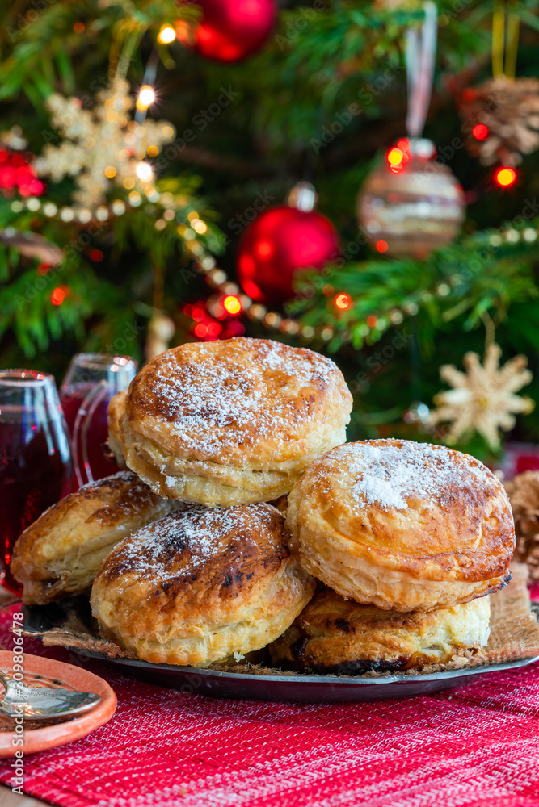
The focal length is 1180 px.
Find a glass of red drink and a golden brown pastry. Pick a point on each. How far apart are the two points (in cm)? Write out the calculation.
Glass of red drink: at (92, 408), depth ≈ 53.6 cm
Golden brown pastry: at (233, 419), depth ≈ 42.8 cm
Offset across the image ≈ 6.7 cm
Depth offset = 53.6 - 42.8 = 10.8 cm
Distance = sqrt(offset across the image^2 + depth offset^2) = sqrt(6.7^2 + 10.8^2) = 12.7 cm
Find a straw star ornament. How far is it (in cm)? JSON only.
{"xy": [102, 144], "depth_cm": 78.8}
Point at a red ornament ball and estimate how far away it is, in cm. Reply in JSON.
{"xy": [283, 251], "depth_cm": 78.7}
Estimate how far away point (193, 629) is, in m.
0.400
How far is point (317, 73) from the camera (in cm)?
80.5
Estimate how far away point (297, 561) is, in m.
0.419
